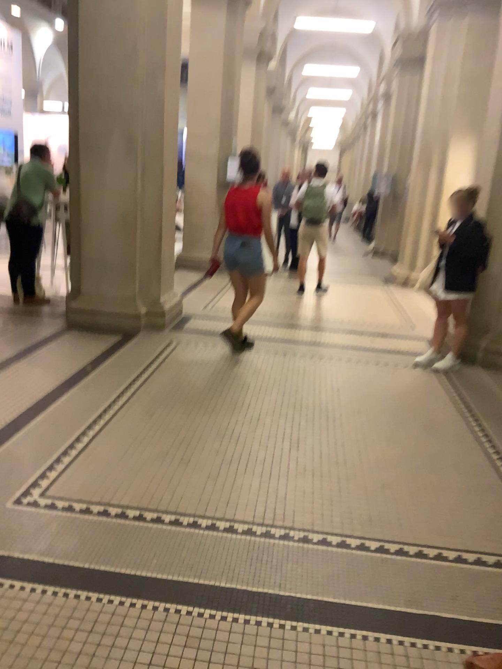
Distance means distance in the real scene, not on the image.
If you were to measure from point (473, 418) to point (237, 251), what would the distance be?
2.19 metres

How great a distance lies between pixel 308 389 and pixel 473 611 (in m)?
2.22

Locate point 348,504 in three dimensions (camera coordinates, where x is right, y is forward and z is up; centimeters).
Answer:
(46, 266, -84)

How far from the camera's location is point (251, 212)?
14.9 feet

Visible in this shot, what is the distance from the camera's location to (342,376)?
4.49 m

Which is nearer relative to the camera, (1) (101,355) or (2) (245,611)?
(2) (245,611)

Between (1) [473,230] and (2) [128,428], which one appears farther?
(1) [473,230]

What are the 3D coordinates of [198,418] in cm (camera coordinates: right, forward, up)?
(-32, 352, -57)

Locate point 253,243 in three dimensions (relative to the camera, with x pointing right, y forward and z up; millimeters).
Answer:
(30, 4605, 693)

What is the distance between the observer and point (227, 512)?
2531 mm

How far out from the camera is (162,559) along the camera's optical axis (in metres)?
2.18

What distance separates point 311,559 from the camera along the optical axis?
88.9 inches

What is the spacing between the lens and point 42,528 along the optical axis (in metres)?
2.31

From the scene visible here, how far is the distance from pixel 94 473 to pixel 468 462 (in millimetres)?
2041

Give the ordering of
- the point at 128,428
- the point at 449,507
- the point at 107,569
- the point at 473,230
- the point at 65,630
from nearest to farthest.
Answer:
the point at 65,630, the point at 107,569, the point at 449,507, the point at 128,428, the point at 473,230

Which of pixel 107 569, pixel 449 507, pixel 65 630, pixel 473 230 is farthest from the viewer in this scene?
pixel 473 230

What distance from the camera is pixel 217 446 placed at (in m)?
3.15

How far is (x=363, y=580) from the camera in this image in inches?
85.6

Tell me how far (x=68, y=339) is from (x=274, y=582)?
3267mm

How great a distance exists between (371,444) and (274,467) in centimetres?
68

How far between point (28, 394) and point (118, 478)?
127cm

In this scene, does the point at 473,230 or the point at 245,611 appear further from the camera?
the point at 473,230

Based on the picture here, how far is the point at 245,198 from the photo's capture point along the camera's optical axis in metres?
4.52
